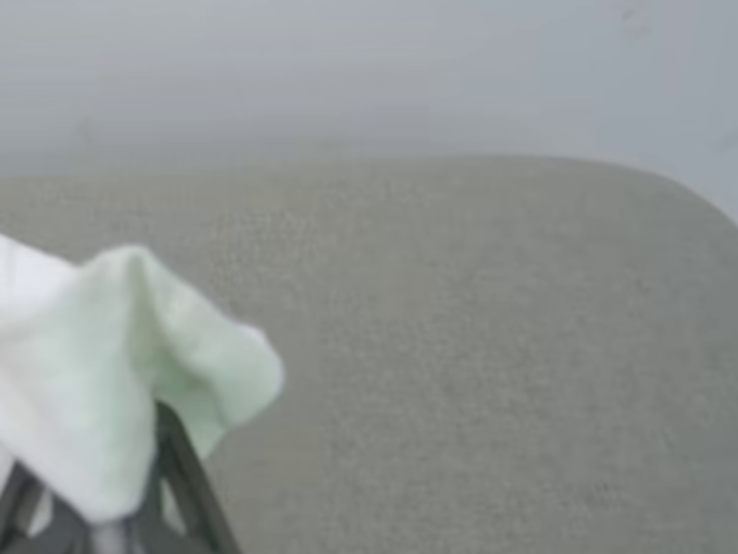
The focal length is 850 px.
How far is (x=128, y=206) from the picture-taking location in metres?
0.41

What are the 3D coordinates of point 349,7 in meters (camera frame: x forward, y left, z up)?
(0.574, 0.016, 0.169)

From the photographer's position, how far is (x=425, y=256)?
41.1 centimetres

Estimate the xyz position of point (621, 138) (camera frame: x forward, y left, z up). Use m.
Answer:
(0.698, -0.171, 0.096)

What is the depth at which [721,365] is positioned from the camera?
15.84 inches

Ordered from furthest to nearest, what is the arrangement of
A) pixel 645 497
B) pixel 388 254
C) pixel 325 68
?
pixel 325 68 → pixel 388 254 → pixel 645 497

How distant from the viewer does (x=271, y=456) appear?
31.2 cm

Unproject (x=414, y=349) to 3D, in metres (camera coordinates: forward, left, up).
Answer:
(0.367, -0.017, -0.030)

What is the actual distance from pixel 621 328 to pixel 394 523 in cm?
14.9

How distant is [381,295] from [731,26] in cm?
37.7

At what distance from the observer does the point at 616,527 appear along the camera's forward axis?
0.33 metres

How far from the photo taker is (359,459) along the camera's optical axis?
0.32 m

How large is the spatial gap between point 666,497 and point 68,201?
0.938ft

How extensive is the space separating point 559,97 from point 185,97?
0.26 m

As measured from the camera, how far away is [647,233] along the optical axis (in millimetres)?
461

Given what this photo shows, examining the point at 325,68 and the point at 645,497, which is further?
the point at 325,68

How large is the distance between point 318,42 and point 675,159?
0.960 ft

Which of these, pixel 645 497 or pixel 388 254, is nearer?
pixel 645 497

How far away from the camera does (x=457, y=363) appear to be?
0.37 m

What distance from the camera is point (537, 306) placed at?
1.319ft

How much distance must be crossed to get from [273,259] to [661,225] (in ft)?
0.64

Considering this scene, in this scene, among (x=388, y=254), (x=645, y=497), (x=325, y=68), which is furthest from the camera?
(x=325, y=68)

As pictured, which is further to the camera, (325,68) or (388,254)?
(325,68)
